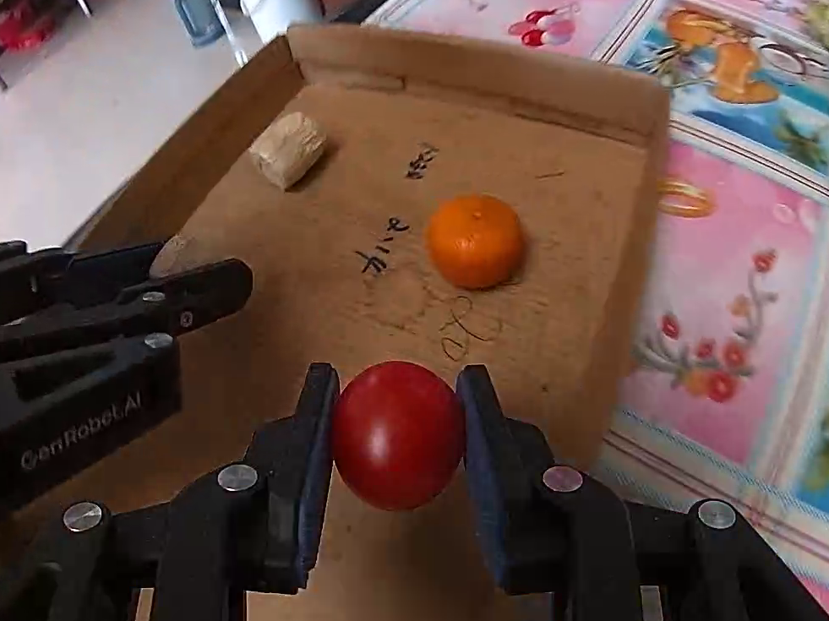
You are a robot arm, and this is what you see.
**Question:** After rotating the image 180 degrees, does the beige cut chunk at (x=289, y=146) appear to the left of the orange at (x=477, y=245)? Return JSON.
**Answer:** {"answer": "no"}

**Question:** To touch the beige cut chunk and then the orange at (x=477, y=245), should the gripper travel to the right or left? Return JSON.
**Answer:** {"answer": "right"}

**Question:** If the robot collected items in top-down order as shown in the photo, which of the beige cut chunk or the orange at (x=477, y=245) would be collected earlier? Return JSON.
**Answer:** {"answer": "the beige cut chunk"}

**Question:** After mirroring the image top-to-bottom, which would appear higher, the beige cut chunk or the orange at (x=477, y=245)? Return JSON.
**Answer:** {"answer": "the orange"}

